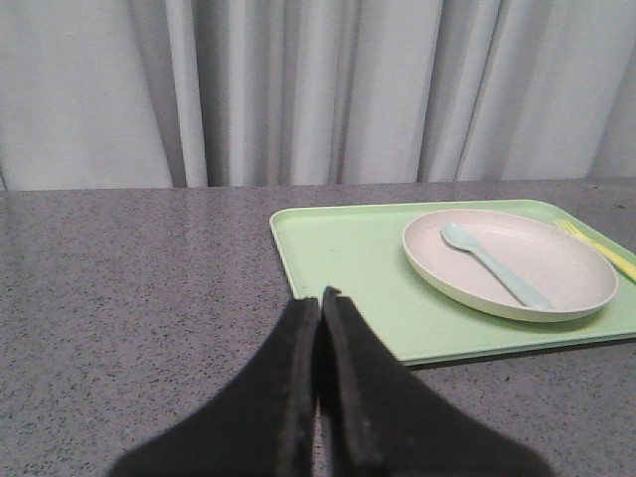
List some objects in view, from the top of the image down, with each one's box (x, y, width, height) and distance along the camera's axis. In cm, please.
white curtain: [0, 0, 636, 190]; 57.8 cm
green tray: [270, 200, 366, 165]; 52.2 cm
pale pink plate: [402, 209, 217, 113]; 48.6 cm
yellow fork: [556, 219, 80, 63]; 52.8 cm
light blue spoon: [441, 223, 112, 86]; 54.1 cm

